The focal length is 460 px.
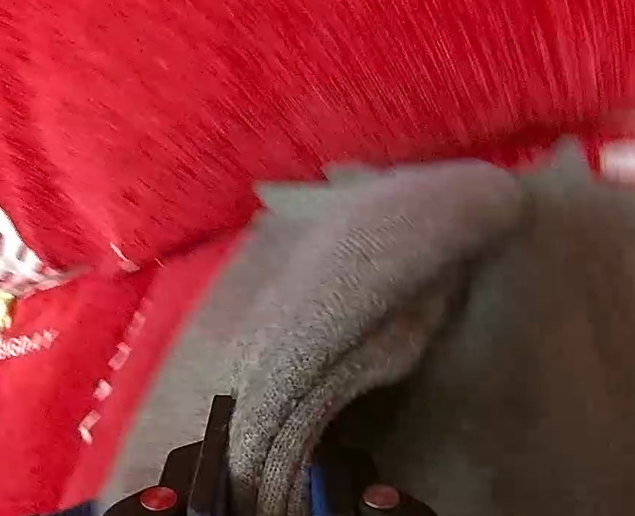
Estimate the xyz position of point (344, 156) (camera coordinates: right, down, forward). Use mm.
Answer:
(14, -51, 229)

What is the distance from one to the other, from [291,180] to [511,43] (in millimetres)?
145

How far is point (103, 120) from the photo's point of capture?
254mm

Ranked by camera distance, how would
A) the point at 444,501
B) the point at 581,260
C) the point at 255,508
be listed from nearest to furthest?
the point at 255,508
the point at 444,501
the point at 581,260

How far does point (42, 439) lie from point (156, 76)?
398 millimetres

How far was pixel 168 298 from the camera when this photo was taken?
0.38m

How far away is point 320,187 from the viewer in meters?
0.24

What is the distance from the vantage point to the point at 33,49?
23.6cm

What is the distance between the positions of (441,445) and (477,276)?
6.5cm

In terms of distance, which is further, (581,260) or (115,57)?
(115,57)

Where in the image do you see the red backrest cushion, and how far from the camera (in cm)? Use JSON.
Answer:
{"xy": [315, 10], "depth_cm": 16.3}

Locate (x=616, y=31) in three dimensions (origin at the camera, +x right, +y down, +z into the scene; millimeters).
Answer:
(112, -84, 126)

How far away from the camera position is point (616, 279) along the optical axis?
0.14 metres

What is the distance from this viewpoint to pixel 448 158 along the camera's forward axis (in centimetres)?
21.3

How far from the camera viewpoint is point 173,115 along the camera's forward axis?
229 mm

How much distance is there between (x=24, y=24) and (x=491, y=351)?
316mm

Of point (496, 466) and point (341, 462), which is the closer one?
point (341, 462)

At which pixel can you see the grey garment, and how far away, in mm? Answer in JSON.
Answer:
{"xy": [537, 352], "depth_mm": 141}

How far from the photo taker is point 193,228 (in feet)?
1.07
